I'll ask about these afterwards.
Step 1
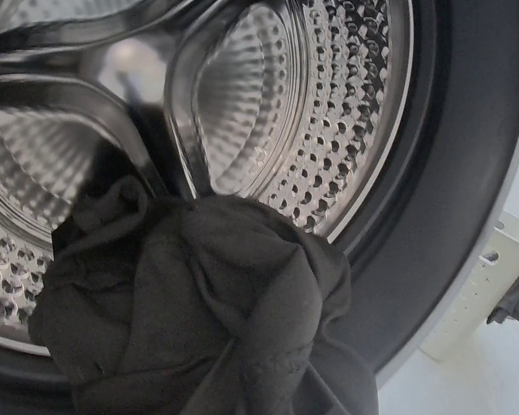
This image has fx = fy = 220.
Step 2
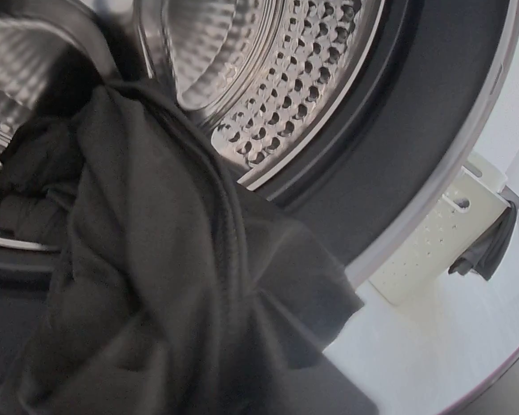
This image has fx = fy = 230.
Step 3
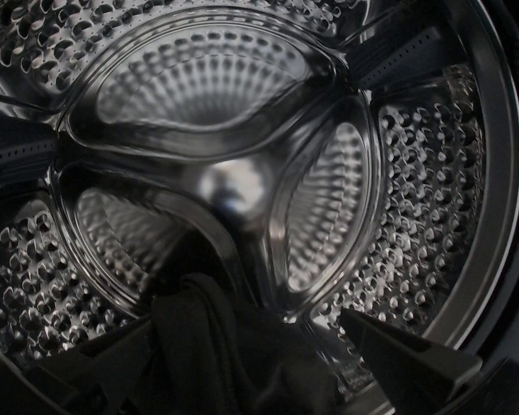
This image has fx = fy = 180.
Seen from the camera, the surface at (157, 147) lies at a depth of 18 cm.
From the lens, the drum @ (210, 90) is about 20 cm away.
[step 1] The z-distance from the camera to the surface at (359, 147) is 25 cm.
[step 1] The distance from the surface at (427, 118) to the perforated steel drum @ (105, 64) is 28 cm.
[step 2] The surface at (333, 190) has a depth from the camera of 14 cm.
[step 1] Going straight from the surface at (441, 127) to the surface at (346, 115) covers 18 cm.
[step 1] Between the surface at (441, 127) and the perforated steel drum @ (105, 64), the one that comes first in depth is the surface at (441, 127).
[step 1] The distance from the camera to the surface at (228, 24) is 23 cm.
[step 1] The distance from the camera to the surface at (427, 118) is 11 cm.
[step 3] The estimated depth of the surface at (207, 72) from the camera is 20 cm.
